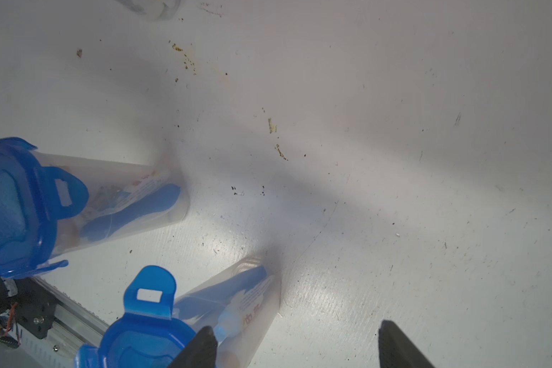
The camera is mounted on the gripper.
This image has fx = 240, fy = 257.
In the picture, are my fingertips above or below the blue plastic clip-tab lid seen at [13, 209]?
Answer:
below
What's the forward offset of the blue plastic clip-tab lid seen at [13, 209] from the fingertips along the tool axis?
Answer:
7.6 cm
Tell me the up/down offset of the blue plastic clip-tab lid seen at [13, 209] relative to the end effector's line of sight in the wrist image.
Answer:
up 1.4 cm
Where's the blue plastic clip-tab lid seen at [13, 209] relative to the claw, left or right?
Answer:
left
